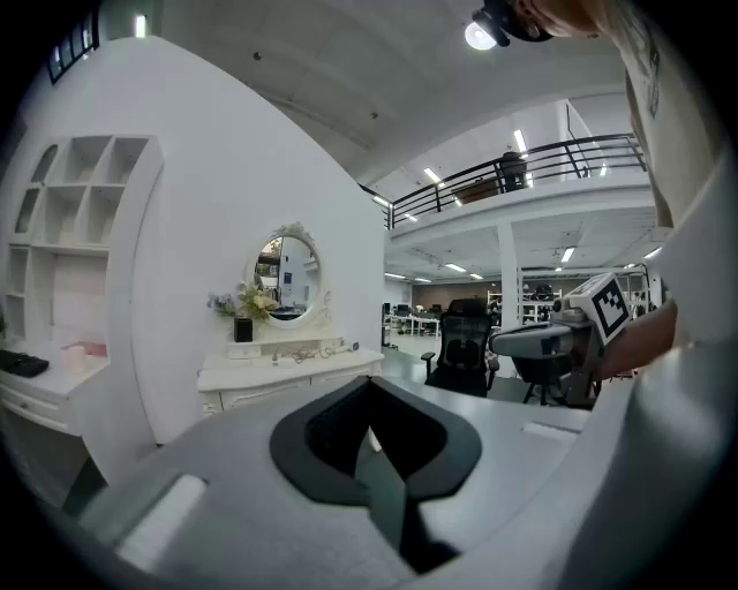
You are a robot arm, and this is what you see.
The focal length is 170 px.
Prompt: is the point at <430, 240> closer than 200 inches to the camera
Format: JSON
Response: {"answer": true}

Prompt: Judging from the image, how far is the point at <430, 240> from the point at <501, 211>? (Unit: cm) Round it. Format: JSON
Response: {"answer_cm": 154}

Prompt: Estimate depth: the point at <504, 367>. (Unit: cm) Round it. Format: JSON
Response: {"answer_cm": 245}

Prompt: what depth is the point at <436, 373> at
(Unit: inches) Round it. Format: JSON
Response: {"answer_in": 61}

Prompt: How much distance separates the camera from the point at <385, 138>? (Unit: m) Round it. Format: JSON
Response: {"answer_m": 3.52}

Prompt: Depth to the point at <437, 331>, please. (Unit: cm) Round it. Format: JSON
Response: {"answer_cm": 601}

